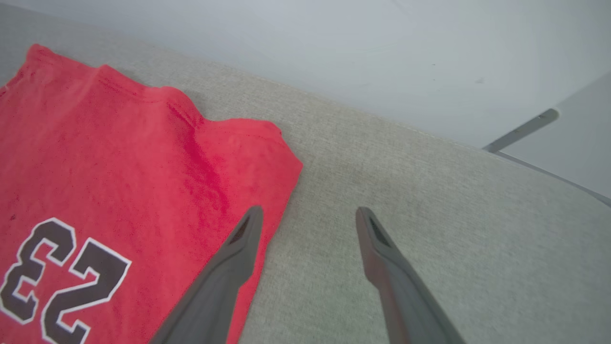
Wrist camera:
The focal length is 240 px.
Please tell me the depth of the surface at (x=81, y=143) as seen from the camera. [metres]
0.214 m.

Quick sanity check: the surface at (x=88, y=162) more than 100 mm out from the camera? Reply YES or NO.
YES.

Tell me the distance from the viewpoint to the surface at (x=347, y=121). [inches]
9.7 in.

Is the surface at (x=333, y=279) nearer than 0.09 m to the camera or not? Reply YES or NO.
NO.

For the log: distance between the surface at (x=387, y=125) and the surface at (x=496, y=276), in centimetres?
17.1 cm.

